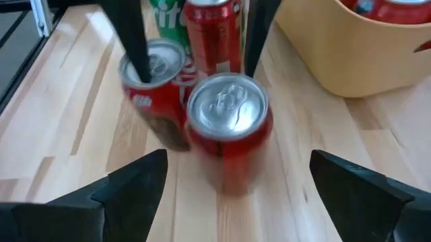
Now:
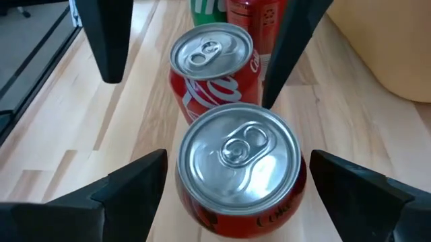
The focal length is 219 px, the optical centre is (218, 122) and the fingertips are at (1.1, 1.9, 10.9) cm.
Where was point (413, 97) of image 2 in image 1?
[343, 93]
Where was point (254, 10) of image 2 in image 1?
[208, 27]
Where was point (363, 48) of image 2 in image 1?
[304, 53]
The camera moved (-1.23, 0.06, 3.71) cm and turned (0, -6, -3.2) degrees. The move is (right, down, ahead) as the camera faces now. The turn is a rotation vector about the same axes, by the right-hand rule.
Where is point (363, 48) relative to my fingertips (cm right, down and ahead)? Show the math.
Match in image 1: (304, 53)
Lens distortion: small
Without the rotation = (304, 53) rotated by (0, 6, 3.2) degrees = (336, 55)
Parallax in x = 336 - 363 = -27 px
Pixels from centre = 336 - 218 = 118 px
Depth = (focal length * move right - pixels from centre * move ahead) / parallax = (219 * (-1.23) - 118 * 3.71) / (-27) = (-269.37 - 437.78) / (-27) = -707.15 / (-27) = 26.2 cm
Right of the camera: about 17.5 cm
Down from the camera: about -9.1 cm
From the fingertips = (right, down, depth) - fingertips = (17.5, -9.1, 26.2) - (1.1, 1.9, 10.9) = (16.4, -11.0, 15.3) cm
Between the fingers? no
